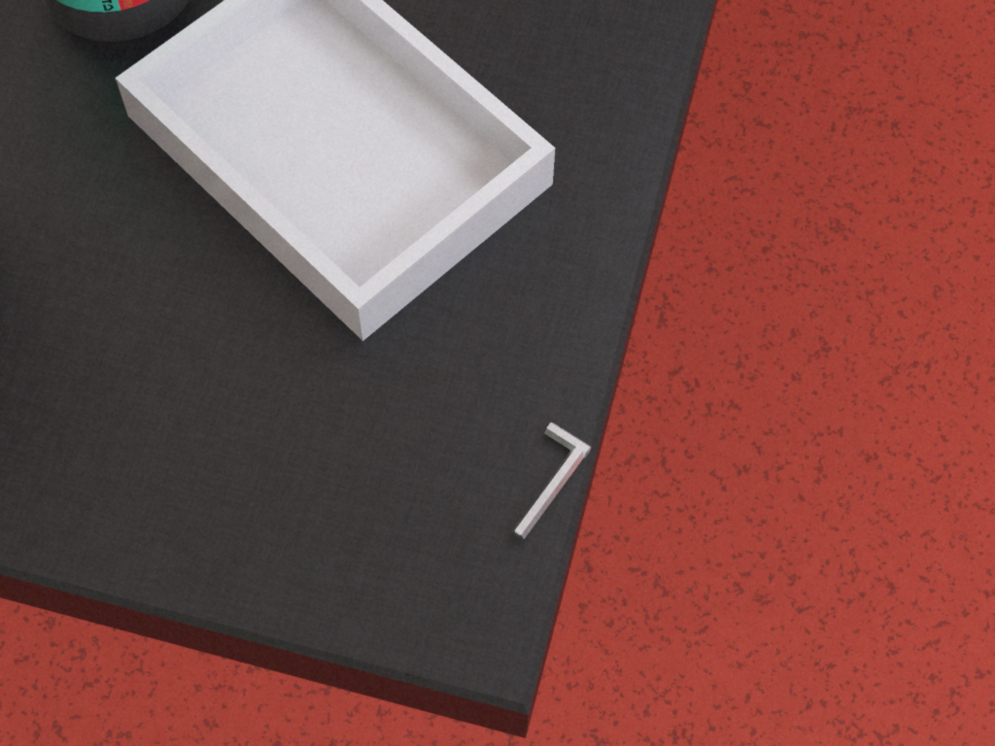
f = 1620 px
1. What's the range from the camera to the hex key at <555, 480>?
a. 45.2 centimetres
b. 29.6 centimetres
a.
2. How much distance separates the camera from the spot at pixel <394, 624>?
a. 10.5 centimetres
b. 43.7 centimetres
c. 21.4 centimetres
b.
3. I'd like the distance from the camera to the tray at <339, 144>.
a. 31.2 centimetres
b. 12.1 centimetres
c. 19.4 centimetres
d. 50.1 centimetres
d.
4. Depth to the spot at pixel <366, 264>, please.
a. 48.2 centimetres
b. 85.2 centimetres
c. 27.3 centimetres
a.
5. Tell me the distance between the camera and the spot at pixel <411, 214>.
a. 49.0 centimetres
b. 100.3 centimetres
a.
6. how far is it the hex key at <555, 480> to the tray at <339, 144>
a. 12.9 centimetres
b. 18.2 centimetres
a.
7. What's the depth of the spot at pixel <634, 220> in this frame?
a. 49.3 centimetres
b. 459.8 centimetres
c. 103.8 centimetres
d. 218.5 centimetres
a.
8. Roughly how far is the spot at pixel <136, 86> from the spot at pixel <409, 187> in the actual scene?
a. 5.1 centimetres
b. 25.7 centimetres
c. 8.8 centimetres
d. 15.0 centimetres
c.
